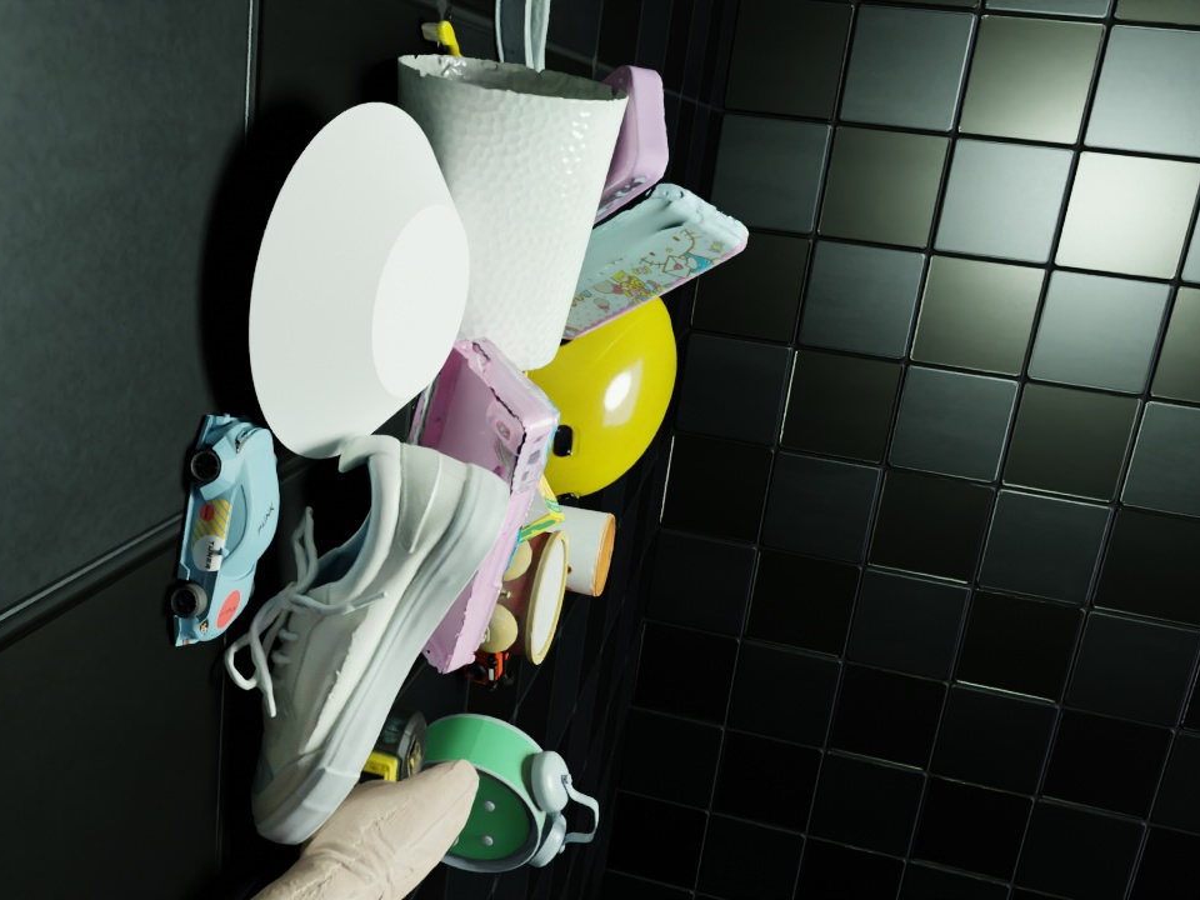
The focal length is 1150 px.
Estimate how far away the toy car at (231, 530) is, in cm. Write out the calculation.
Opposite edges: (238, 418), (206, 641)
Physical span ≈ 10.4 cm
Apparent span = √((238 - 206)² + (641 - 418)²) = 225 px
Depth = focal length · physical span / apparent span = 1150 · 10.4 / 225 = 53.2 cm
